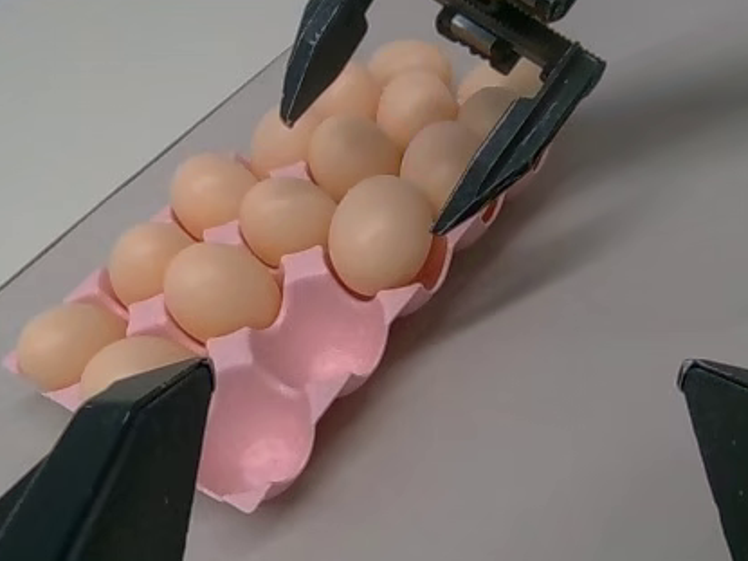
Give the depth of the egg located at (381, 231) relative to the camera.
Around 25.7 centimeters.
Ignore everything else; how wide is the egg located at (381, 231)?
Around 3.8 centimeters.
